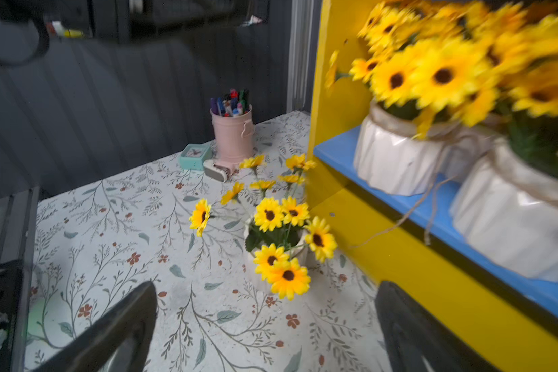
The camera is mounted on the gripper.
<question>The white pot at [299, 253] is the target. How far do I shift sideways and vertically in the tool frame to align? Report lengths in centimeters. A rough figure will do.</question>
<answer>right by 3 cm / down by 10 cm</answer>
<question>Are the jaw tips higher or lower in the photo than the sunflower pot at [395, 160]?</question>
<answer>lower</answer>
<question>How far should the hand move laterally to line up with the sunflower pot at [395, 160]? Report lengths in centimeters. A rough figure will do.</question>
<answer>right by 14 cm</answer>
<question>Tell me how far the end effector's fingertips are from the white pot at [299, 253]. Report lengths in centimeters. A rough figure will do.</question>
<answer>15 cm</answer>
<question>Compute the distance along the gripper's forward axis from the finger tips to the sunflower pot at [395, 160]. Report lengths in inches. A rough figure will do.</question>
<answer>6 in</answer>
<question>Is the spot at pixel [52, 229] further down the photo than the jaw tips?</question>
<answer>no</answer>
